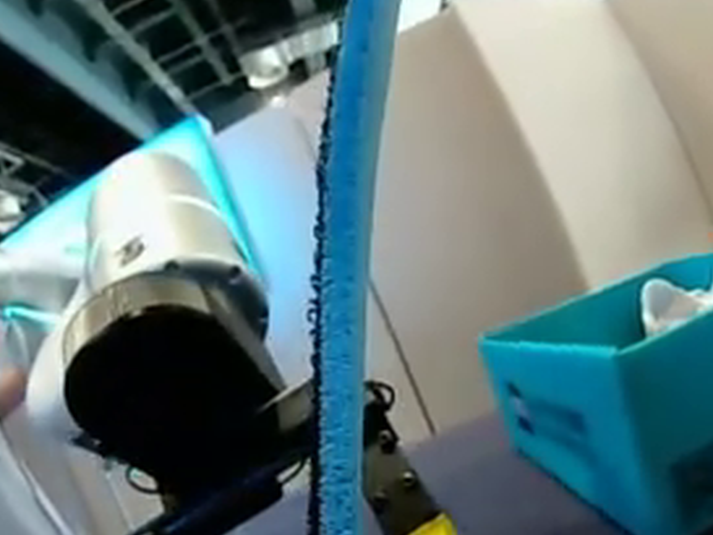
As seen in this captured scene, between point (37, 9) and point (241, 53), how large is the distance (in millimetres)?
2593

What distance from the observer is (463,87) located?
5.592ft

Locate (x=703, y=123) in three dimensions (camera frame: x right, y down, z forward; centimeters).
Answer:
(130.5, -62.8, 177.1)

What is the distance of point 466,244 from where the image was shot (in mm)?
1766

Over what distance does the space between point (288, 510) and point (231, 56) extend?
6.560 metres

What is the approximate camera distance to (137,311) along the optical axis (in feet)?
0.568

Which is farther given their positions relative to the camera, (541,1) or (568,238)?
(541,1)

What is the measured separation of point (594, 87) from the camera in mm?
1757

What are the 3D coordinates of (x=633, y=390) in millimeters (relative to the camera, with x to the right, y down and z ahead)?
(161, 64, 285)

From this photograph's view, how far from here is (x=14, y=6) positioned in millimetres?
3974

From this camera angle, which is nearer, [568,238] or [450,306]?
[568,238]

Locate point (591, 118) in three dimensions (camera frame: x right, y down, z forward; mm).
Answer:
(783, -540, 1716)

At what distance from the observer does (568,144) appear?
1655 millimetres

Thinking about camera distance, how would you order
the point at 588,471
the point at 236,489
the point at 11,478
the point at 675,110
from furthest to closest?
the point at 675,110
the point at 11,478
the point at 588,471
the point at 236,489

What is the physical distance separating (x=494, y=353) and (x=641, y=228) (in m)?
1.397

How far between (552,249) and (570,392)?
1.323 metres

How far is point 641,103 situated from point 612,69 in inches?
6.47

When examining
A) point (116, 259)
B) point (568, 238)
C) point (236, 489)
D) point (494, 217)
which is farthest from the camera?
point (494, 217)

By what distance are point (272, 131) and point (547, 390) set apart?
1.771 m

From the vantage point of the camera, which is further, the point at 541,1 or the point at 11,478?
the point at 541,1

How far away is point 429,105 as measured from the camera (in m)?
1.772

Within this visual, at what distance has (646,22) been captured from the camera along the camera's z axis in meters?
1.814

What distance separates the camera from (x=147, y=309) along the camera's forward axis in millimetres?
175
